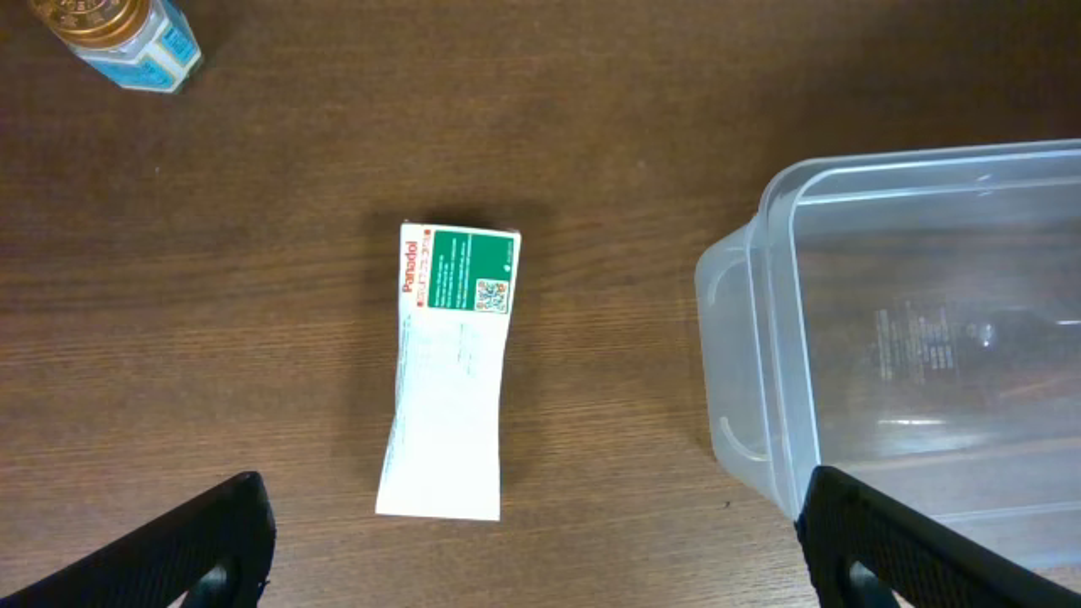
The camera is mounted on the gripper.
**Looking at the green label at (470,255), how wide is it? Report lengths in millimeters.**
It's about 32 mm across.

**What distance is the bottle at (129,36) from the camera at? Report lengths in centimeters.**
It's 21.6 cm away.

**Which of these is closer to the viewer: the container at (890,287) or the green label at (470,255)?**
The green label is nearer the lens.

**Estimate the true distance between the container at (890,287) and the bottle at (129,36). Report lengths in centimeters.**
Just about 36.0 cm.

